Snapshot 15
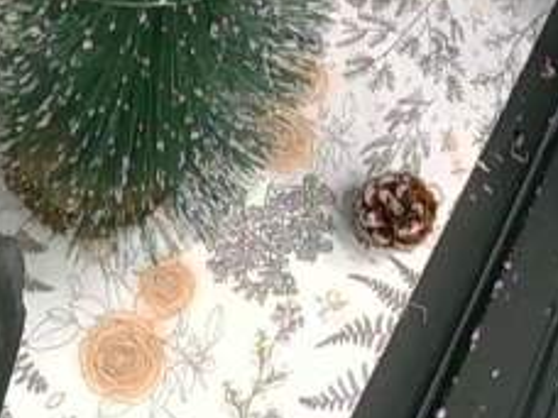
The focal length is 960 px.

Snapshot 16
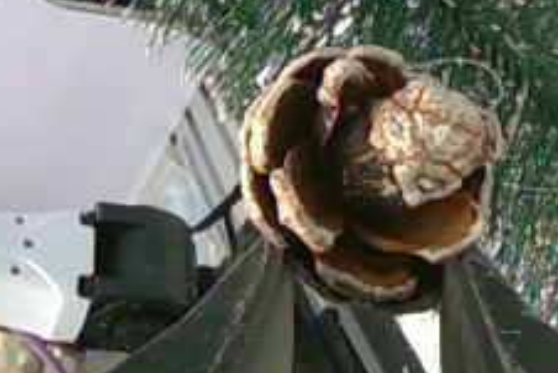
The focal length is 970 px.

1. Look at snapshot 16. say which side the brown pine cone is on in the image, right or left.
right
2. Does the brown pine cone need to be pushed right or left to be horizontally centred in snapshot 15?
left
